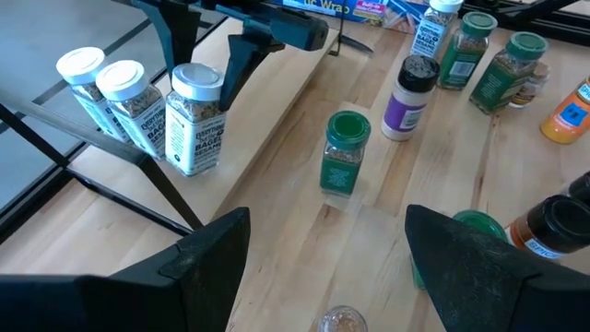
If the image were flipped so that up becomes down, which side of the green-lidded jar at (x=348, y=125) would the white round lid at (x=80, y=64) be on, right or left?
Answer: left
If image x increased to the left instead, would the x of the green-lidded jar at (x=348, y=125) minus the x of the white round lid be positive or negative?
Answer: negative
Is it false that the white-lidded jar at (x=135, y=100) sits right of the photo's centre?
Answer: yes
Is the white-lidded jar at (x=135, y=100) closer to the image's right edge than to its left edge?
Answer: no
